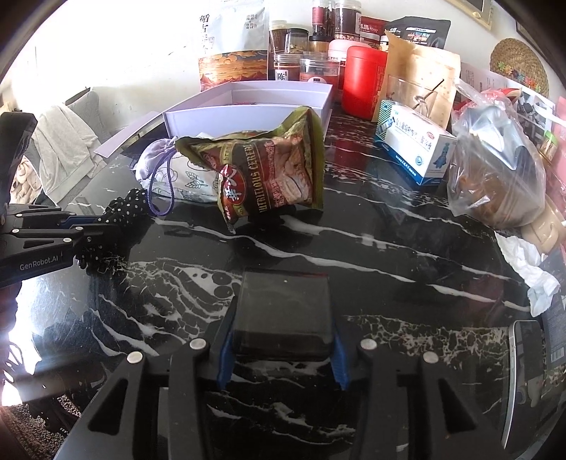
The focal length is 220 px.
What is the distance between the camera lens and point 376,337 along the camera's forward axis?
0.116 meters

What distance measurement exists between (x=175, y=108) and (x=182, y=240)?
0.781 ft

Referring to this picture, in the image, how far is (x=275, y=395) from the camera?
0.097m

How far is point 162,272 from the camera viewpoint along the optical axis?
146mm

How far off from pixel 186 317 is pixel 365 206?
0.175 metres

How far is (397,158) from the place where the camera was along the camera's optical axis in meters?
0.246

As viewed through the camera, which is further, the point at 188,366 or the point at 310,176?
the point at 310,176

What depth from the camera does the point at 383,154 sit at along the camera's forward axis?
262 millimetres

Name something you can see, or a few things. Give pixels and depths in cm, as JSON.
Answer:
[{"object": "flat dark square box", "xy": [284, 311], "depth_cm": 9.2}, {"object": "red canister", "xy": [364, 82], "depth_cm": 29.9}, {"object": "blue-and-white carton", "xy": [414, 152], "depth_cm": 21.1}]

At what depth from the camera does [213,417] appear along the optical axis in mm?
87

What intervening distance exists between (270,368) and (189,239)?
11.7cm

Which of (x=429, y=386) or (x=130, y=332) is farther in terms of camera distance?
(x=130, y=332)

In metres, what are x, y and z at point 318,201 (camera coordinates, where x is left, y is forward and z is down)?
(-0.032, 0.179, -0.037)

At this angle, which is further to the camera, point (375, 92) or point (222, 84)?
point (222, 84)

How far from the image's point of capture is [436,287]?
0.444 ft

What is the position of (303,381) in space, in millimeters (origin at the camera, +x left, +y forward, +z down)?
(-12, 102, 75)

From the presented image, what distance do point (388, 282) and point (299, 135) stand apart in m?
0.121

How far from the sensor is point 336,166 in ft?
0.762
